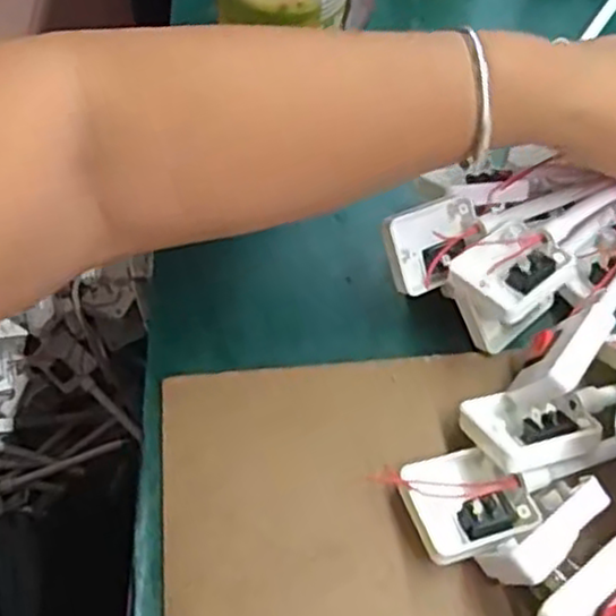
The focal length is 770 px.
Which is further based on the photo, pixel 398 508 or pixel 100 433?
pixel 100 433

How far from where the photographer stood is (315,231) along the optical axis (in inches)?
16.24

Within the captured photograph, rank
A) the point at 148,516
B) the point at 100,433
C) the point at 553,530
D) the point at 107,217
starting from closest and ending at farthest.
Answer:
the point at 107,217, the point at 553,530, the point at 148,516, the point at 100,433

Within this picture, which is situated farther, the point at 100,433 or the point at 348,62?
the point at 100,433

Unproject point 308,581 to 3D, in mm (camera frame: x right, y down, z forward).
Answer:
(-1, 105, 327)

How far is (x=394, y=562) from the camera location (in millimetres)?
334

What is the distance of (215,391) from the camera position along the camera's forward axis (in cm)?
36.7

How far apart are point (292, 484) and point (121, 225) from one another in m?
0.138

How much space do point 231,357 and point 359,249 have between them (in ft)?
0.310

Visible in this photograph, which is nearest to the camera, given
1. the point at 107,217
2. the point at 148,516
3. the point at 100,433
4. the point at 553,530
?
the point at 107,217

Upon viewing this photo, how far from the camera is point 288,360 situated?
37.6cm

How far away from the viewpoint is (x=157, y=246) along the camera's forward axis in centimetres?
30.0

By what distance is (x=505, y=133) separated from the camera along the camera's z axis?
316 millimetres

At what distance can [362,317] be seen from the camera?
39.6cm

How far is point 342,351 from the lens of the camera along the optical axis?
1.254ft

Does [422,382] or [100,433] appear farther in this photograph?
[100,433]

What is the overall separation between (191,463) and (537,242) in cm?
18.3

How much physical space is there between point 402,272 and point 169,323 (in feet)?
0.375

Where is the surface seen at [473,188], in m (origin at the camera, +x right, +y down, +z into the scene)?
(0.081, -0.059, 0.381)

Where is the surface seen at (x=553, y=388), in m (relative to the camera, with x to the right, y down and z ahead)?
(0.098, 0.031, 0.330)

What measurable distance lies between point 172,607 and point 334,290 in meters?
0.161

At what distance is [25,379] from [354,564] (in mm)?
438

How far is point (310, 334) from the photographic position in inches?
15.08
